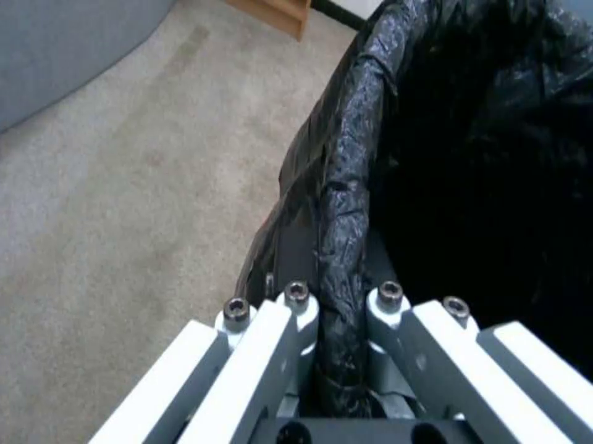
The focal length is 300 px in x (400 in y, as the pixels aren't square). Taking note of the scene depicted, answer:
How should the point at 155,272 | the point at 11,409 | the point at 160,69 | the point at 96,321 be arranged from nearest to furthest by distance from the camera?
the point at 11,409
the point at 96,321
the point at 155,272
the point at 160,69

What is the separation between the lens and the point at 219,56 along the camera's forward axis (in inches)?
34.05

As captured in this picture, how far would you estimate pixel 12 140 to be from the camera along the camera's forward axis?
1.646ft

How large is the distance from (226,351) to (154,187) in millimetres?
536

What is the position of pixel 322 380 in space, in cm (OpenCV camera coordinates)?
(0.7, 3.5, 8.8)

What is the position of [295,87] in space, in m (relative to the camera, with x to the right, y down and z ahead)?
(-0.004, -0.301, 0.915)

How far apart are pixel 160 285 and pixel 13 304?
0.572ft

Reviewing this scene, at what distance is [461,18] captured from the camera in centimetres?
14.4

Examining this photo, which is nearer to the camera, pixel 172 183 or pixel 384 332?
pixel 384 332

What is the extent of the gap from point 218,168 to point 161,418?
23.68 inches

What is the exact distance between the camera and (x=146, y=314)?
17.12 inches

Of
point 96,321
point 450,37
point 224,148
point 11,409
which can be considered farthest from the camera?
point 224,148

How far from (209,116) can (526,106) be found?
0.65 metres

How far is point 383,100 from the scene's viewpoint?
0.12 meters

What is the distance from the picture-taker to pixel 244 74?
2.817ft

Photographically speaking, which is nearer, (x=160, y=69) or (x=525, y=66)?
(x=525, y=66)

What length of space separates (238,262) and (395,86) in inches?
17.66

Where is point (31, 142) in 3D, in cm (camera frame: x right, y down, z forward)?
(-45.7, -10.0, 51.3)

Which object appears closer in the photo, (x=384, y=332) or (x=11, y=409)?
(x=384, y=332)

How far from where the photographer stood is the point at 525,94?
166 mm

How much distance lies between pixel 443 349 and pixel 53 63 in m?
0.71

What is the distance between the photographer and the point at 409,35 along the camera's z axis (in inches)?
4.92

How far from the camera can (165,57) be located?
2.534ft
